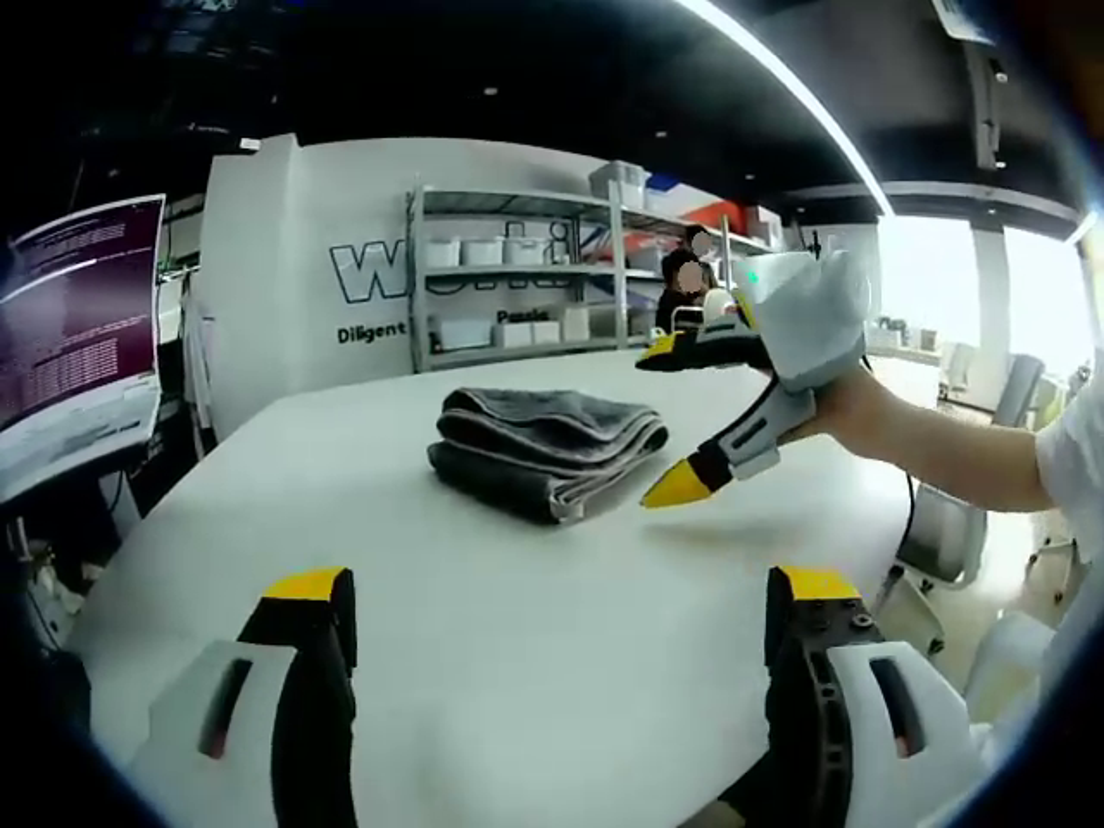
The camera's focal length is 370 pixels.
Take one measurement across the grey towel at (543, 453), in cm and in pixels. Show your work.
Physical span ≈ 18.4 cm
Endpoints: (439, 433), (633, 472)
Span in pixels = √((633 − 439)² + (472 − 433)²) = 198 px
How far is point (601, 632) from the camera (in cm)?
15.7
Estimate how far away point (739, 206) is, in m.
4.26
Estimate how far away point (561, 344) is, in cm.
278.4
